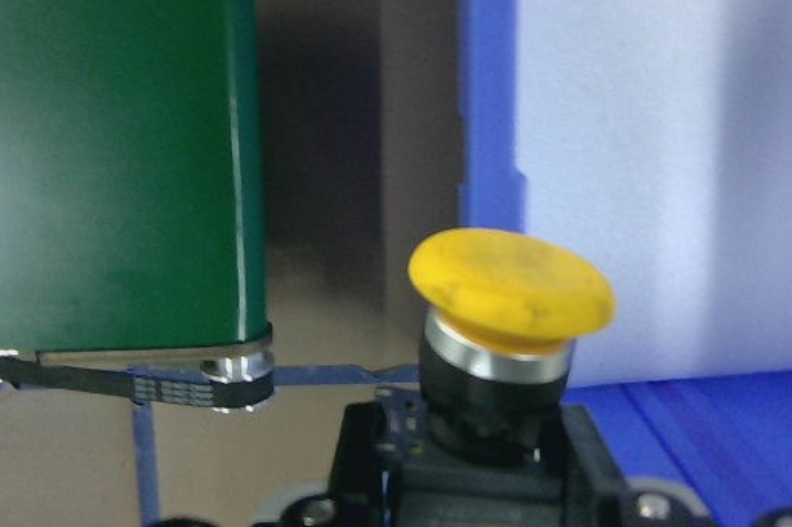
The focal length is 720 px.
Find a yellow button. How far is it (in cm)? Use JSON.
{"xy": [520, 295], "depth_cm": 13.8}
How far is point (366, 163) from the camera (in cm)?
32.2
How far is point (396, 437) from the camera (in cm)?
14.3
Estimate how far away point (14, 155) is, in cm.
24.3
